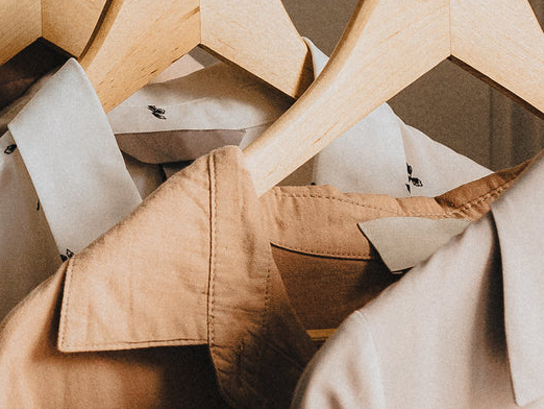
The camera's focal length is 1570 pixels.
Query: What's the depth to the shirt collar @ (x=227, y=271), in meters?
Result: 0.585 meters.
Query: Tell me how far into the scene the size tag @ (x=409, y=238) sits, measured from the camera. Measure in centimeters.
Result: 68.0 centimeters.
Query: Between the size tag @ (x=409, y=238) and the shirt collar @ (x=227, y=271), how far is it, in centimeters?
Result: 11.7 centimeters.
